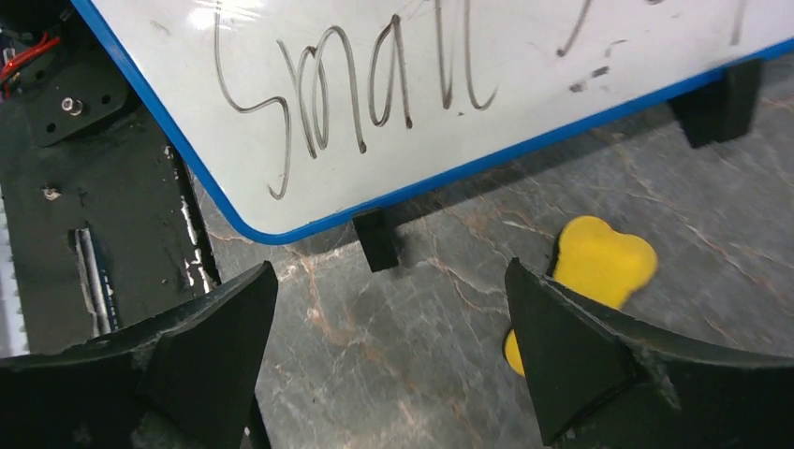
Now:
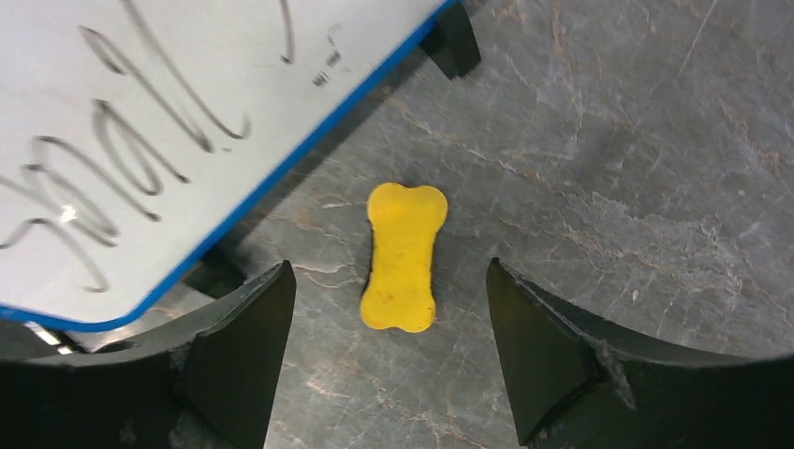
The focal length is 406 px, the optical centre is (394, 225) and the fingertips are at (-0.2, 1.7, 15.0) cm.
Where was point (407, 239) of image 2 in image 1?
[592, 285]
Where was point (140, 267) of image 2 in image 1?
[318, 193]
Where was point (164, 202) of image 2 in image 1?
[378, 136]
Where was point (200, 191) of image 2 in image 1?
[413, 143]
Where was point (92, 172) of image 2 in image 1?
[349, 77]
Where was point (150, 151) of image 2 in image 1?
[401, 81]
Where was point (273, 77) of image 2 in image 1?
[540, 64]
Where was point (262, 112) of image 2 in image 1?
[510, 94]
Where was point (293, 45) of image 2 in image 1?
[573, 42]
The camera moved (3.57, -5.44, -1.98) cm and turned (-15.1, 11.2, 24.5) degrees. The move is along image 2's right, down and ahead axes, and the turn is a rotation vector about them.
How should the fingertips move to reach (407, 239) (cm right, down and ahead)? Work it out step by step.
In image 1: (592, 285)
Lens distortion: small
With the camera's turn undone = (592, 285) rotated by (15.1, -11.2, -24.5) degrees = (490, 113)
Disparity in y = 113 − 239 = -126 px
Pixels from centre = 113 − 225 = -112 px
Depth = (focal length × move down − pixels from centre × move ahead) / disparity = (406 × (-5.44) − (-112) × (-1.98)) / (-126) = (-2208.64 − 221.76) / (-126) = -2430.4 / (-126) = 19.3 cm
Right of the camera = (x − centre x) × depth / focal length = (407 − 394) × 19.3 / 406 = 0.6 cm
Down from the camera = (y − centre y) × depth / focal length = (239 − 225) × 19.3 / 406 = 0.7 cm
From the fingertips = (right, down, depth) − fingertips = (0.6, 0.7, 19.3) − (-0.2, 1.7, 15.0) = (0.8, -1.0, 4.3) cm
If I closed now, would that point be between the fingertips? no
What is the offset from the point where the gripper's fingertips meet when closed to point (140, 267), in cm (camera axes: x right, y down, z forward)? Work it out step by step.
In image 1: (318, 193)
Lens distortion: small
With the camera's turn undone = (318, 193) rotated by (15.1, -11.2, -24.5) degrees = (196, 136)
Disparity in y = 136 − 267 = -131 px
Pixels from centre = 136 − 225 = -89 px
Depth = (focal length × move down − pixels from centre × move ahead) / disparity = (406 × (-5.44) − (-89) × (-1.98)) / (-131) = (-2208.64 − 176.22) / (-131) = -2384.86 / (-131) = 18.2 cm
Right of the camera = (x − centre x) × depth / focal length = (140 − 394) × 18.2 / 406 = -11.4 cm
Down from the camera = (y − centre y) × depth / focal length = (267 − 225) × 18.2 / 406 = 1.9 cm
From the fingertips = (right, down, depth) − fingertips = (-11.4, 1.9, 18.2) − (-0.2, 1.7, 15.0) = (-11.2, 0.2, 3.2) cm
If I closed now, would that point be between the fingertips? no
